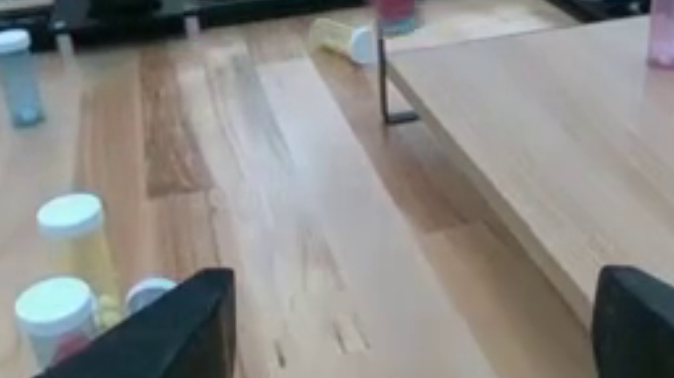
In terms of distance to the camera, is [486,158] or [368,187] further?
[368,187]

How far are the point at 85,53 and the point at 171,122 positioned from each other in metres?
0.183

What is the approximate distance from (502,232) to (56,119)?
33.5cm

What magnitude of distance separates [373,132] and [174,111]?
14.7 cm

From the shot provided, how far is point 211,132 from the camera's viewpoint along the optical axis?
21.90 inches

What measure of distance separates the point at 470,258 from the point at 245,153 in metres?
0.176

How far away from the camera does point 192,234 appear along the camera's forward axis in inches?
17.63

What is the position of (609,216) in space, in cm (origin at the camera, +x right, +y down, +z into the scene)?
(11.3, 1.1, 35.0)

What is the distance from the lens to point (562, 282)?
32.2 centimetres

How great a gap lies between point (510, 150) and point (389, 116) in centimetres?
15.8

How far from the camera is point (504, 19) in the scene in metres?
0.711

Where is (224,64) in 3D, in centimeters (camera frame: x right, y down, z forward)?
(-8.9, -9.9, 66.6)

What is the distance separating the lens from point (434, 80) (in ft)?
1.612

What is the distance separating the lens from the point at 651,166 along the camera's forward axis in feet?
1.263

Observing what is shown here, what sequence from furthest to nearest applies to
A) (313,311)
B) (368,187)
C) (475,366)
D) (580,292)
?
(368,187)
(313,311)
(475,366)
(580,292)

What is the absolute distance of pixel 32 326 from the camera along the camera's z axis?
0.956ft

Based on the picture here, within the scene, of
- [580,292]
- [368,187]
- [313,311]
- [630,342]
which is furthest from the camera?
[368,187]

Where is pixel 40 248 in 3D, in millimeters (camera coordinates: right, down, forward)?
(-156, 31, 448)

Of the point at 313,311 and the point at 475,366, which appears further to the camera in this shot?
the point at 313,311

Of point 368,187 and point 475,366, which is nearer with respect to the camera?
point 475,366

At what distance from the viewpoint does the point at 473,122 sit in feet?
1.439

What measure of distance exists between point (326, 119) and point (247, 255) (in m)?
0.164

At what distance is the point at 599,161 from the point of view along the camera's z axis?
39.3 cm
